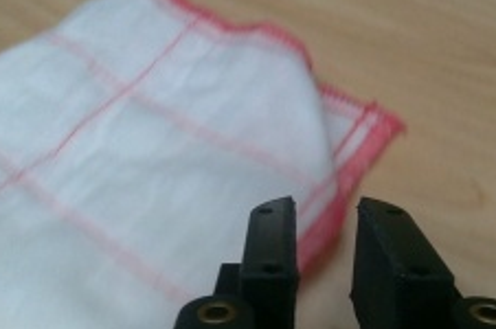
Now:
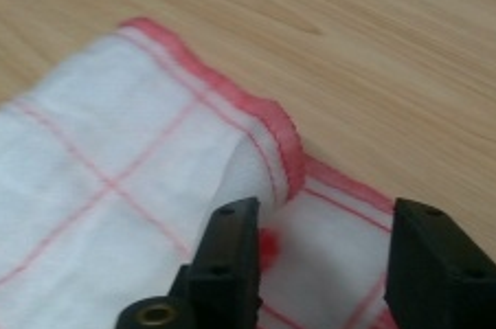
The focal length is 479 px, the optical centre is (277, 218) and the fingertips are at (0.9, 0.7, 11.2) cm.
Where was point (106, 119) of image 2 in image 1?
[118, 43]
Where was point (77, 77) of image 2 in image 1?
[92, 15]
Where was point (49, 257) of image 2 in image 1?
[80, 140]
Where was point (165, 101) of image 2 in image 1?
[164, 28]
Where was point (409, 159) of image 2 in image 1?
[358, 69]
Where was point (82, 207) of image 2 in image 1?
[104, 104]
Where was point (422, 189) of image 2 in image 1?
[370, 89]
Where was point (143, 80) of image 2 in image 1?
[145, 14]
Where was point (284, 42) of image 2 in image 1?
out of view
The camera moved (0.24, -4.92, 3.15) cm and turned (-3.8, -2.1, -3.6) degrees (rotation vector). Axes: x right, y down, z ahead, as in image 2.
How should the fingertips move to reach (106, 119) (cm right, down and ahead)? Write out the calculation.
In image 1: (118, 43)
Lens distortion: small
Corrected for the turn = (118, 43) rotated by (3.8, 2.1, 3.6) degrees = (146, -1)
Shift in y = -1 - 119 = -120 px
Pixels from centre = -1 - 218 = -219 px
Depth = (focal length · move down - pixels from centre · move ahead) / shift = (479 · (-4.92) - (-219) · 3.15) / (-120) = (-2356.68 - (-689.85)) / (-120) = -1666.83 / (-120) = 13.9 cm
Right of the camera = (x - centre x) · depth / focal length = (106 - 277) · 13.9 / 479 = -5.0 cm
Down from the camera = (y - centre y) · depth / focal length = (119 - 218) · 13.9 / 479 = -2.9 cm
From the fingertips = (right, down, depth) - fingertips = (-5.0, -2.9, 13.9) - (0.9, 0.7, 11.2) = (-5.9, -3.6, 2.7) cm
Is that point where the fingertips would close? no
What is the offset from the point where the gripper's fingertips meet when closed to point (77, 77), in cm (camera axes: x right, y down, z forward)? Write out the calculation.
In image 1: (92, 15)
Lens distortion: small
Corrected for the turn = (92, 15) rotated by (3.8, 2.1, 3.6) degrees = (121, -32)
Shift in y = -32 - 77 = -109 px
Pixels from centre = -32 - 218 = -250 px
Depth = (focal length · move down - pixels from centre · move ahead) / shift = (479 · (-4.92) - (-250) · 3.15) / (-109) = (-2356.68 - (-787.5)) / (-109) = -1569.18 / (-109) = 14.4 cm
Right of the camera = (x - centre x) · depth / focal length = (77 - 277) · 14.4 / 479 = -6.0 cm
Down from the camera = (y - centre y) · depth / focal length = (77 - 218) · 14.4 / 479 = -4.2 cm
From the fingertips = (right, down, depth) - fingertips = (-6.0, -4.2, 14.4) - (0.9, 0.7, 11.2) = (-6.9, -4.9, 3.2) cm
Is that point where the fingertips would close? no
